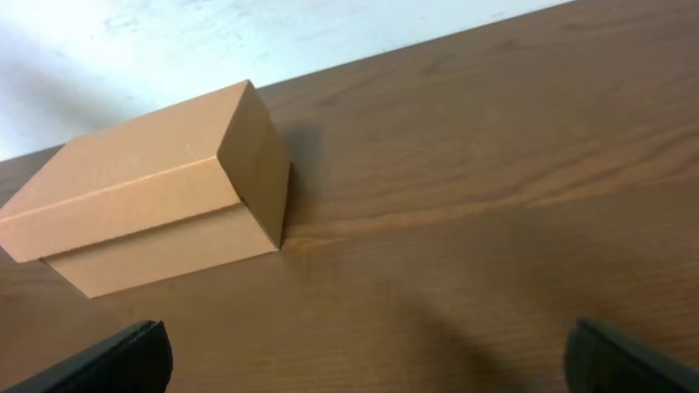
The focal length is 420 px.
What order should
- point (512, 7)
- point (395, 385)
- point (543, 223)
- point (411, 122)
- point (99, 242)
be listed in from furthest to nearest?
point (512, 7) → point (411, 122) → point (99, 242) → point (543, 223) → point (395, 385)

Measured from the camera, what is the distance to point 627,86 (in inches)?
14.43

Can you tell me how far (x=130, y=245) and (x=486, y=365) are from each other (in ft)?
0.943

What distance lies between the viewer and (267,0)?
562 mm

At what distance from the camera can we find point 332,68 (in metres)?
0.614

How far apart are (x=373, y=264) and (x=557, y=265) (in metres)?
0.126

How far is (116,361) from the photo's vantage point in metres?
0.078

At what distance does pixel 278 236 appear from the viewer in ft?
1.204

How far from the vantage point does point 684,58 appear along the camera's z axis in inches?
14.55

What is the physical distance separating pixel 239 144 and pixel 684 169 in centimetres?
32.6

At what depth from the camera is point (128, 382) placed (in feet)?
0.270

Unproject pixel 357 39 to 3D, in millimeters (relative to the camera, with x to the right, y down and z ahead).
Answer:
(12, -222, 586)

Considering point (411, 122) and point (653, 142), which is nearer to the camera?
point (653, 142)

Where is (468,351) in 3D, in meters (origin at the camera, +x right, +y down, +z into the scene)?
(0.070, 0.090, 0.239)

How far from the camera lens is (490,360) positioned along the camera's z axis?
23.1cm

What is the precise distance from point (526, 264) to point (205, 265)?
262 mm

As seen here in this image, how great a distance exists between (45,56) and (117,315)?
1.628 feet

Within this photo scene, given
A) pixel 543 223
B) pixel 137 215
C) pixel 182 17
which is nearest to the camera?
pixel 543 223

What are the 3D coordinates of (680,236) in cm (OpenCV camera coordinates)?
(20.4, 2.4, 24.6)

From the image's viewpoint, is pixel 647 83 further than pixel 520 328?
Yes

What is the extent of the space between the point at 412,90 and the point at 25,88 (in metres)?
0.630

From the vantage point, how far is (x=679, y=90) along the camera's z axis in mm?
342

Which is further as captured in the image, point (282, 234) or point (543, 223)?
point (282, 234)
